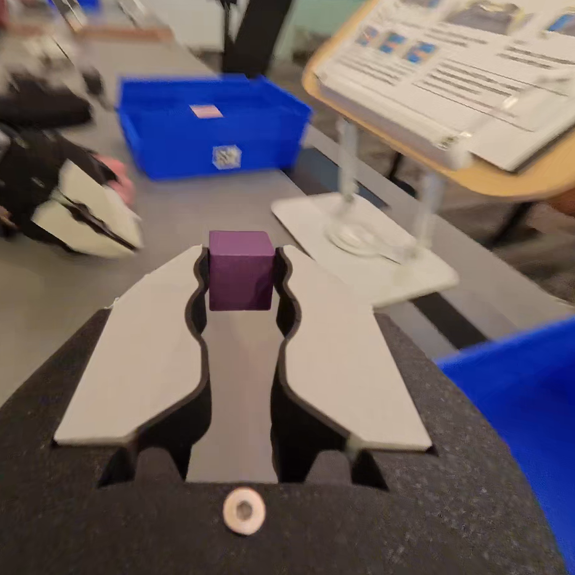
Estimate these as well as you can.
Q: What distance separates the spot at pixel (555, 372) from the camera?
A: 342 mm
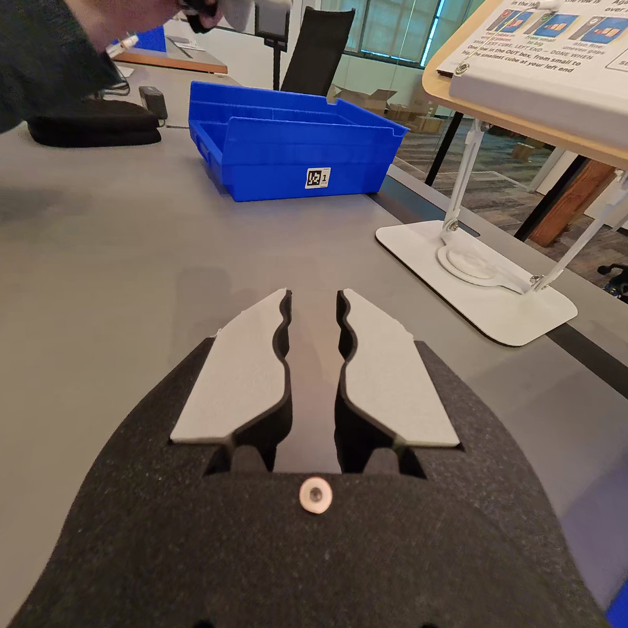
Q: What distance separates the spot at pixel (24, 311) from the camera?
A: 204 mm
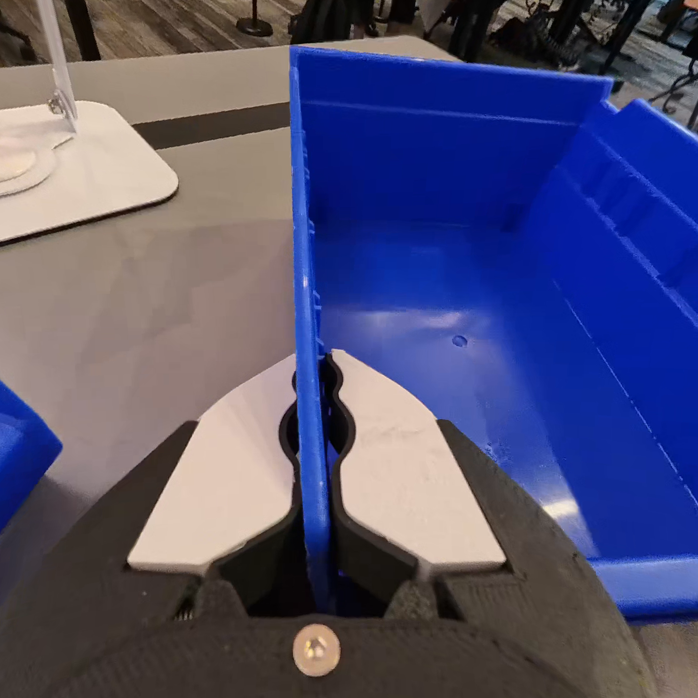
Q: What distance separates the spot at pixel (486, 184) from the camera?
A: 311 mm
